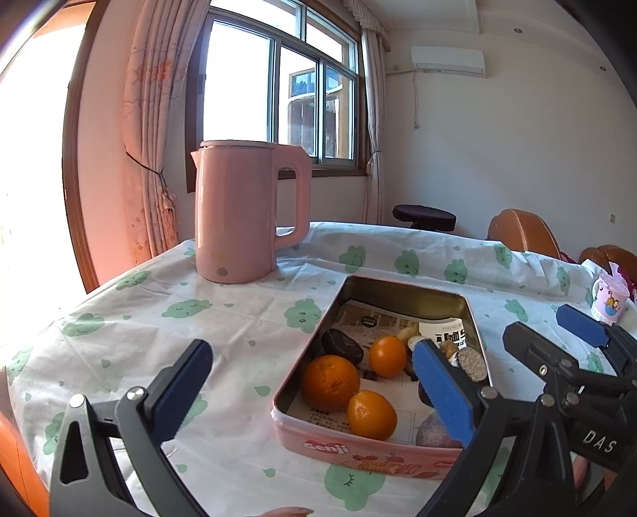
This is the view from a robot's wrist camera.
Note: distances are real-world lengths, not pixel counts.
Euclidean pixel x=395, y=199–pixel x=213, y=132: 198.5 cm
pixel x=269, y=402 z-depth: 17.4 cm
pixel x=240, y=80 to pixel x=155, y=253 dist: 104.2 cm
